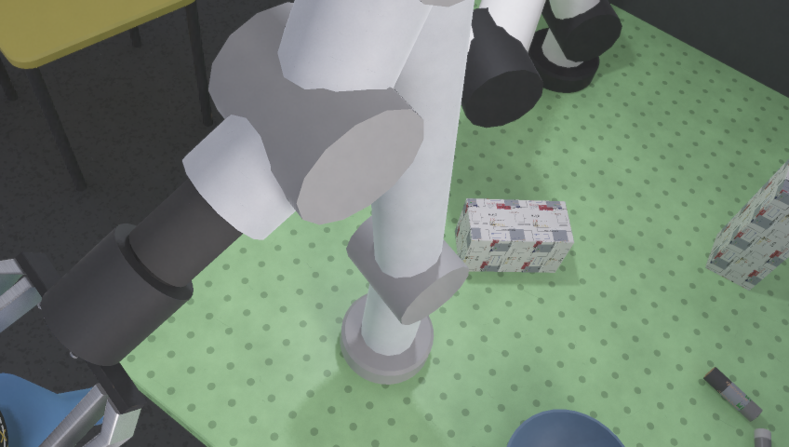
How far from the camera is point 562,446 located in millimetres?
787

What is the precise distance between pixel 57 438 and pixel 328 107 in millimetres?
242

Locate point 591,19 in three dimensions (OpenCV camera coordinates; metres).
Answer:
(0.281, -0.291, 0.995)

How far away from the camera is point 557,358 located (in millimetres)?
858

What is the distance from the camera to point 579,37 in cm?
102.1

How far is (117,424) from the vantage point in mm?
388

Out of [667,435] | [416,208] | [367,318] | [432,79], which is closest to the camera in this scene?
[432,79]

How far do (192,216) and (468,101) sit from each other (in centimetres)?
45.3

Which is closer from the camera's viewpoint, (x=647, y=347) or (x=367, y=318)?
(x=367, y=318)

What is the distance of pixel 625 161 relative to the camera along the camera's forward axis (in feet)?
3.45

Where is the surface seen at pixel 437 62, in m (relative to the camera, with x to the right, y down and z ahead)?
(0.024, -0.088, 0.382)

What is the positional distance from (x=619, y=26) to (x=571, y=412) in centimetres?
57.6

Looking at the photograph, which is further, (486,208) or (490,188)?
(490,188)

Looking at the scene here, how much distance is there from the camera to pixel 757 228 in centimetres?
86.6

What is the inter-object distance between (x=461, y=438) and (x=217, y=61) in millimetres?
558

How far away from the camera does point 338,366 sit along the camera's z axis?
81.7 cm

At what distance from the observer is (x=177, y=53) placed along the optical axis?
2.10 m

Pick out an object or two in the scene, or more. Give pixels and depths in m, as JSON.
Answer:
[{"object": "box", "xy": [513, 235], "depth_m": 0.855}]
